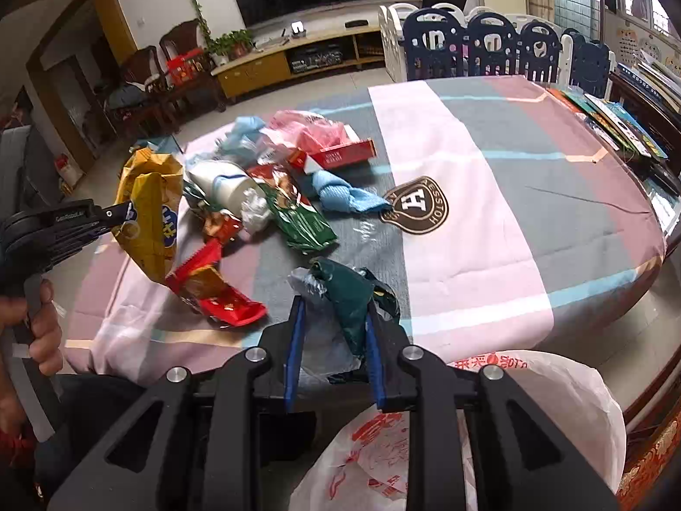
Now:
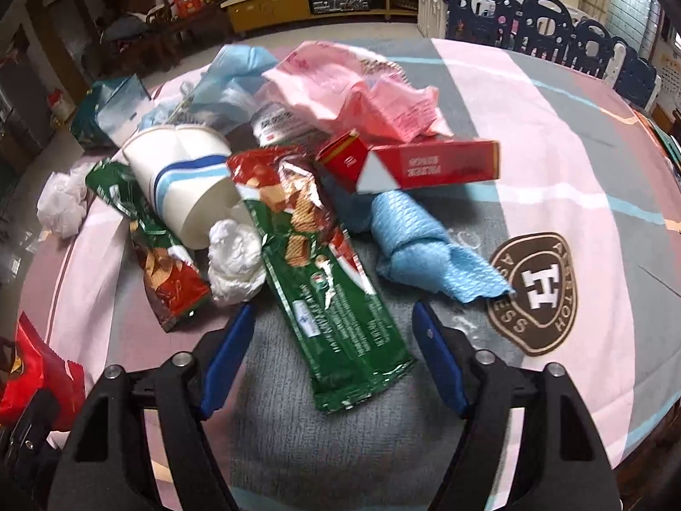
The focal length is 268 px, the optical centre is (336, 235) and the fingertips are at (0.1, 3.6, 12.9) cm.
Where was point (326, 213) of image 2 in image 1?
[294, 187]
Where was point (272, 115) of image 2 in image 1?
[267, 153]
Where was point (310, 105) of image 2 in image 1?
[283, 142]
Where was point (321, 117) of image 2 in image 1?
[289, 147]
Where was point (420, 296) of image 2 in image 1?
[344, 216]
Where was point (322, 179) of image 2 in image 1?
[291, 173]
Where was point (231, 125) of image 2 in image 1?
[246, 160]
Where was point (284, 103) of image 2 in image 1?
[272, 144]
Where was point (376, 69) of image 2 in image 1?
[313, 120]
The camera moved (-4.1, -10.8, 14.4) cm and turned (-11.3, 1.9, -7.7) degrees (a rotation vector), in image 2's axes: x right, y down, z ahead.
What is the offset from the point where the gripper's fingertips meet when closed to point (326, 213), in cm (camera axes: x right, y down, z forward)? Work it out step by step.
Same point in image 1: (294, 187)
Lens distortion: small
Corrected for the turn = (294, 187) rotated by (11.3, -1.9, 7.7) degrees = (293, 123)
Shift in y = 123 − 213 = -90 px
Pixels from centre = 123 − 235 = -112 px
Depth = (focal length × move down − pixels from centre × move ahead) / shift = (268 × (-10.8) − (-112) × 14.4) / (-90) = (-2894.4 − (-1612.8)) / (-90) = -1281.6 / (-90) = 14.2 cm
Right of the camera = (x − centre x) × depth / focal length = (326 − 336) × 14.2 / 268 = -0.5 cm
Down from the camera = (y − centre y) × depth / focal length = (213 − 235) × 14.2 / 268 = -1.2 cm
From the fingertips = (right, down, depth) − fingertips = (-0.5, -1.2, 14.2) − (0.1, 3.6, 12.9) = (-0.6, -4.8, 1.3) cm
Would closing now pinch that exact spot? no
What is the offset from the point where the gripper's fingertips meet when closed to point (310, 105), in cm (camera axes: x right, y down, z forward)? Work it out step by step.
Same point in image 1: (283, 142)
Lens distortion: small
Corrected for the turn = (283, 142) rotated by (11.3, -1.9, 7.7) degrees = (286, 69)
Shift in y = 69 − 105 = -36 px
Pixels from centre = 69 − 235 = -166 px
Depth = (focal length × move down − pixels from centre × move ahead) / shift = (268 × (-10.8) − (-166) × 14.4) / (-36) = (-2894.4 − (-2390.4)) / (-36) = -504 / (-36) = 14.0 cm
Right of the camera ≈ -1.5 cm
Down from the camera ≈ -7.5 cm
From the fingertips = (right, down, depth) − fingertips = (-1.5, -7.5, 14.0) − (0.1, 3.6, 12.9) = (-1.6, -11.1, 1.1) cm
Would closing now pinch that exact spot? no
